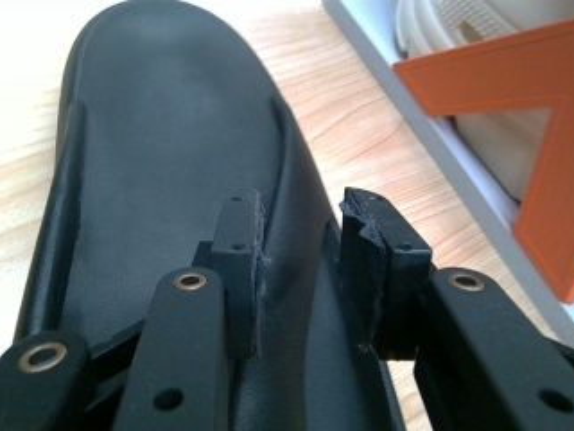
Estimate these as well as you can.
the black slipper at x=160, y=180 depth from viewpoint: 5.9 inches.
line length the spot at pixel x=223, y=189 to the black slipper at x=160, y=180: 1.0 inches.
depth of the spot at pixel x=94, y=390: 2.4 inches.
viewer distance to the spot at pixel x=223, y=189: 6.1 inches.
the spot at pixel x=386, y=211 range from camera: 3.7 inches.
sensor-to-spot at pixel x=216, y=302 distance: 2.7 inches.
